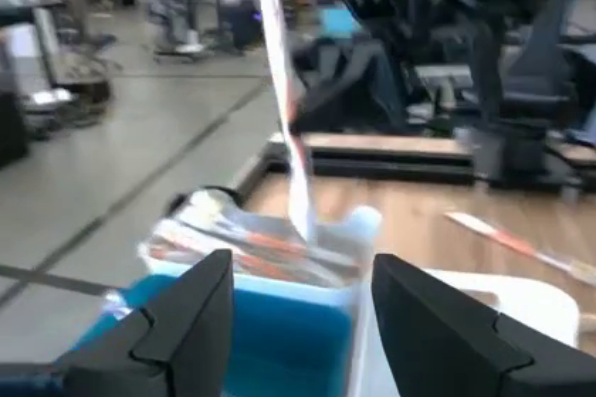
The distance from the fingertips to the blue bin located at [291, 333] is 268 millimetres.
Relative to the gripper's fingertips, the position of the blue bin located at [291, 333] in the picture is lower.
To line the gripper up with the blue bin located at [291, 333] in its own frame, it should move 11 millimetres right and 167 millimetres down.
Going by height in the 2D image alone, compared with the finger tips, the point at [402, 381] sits lower.
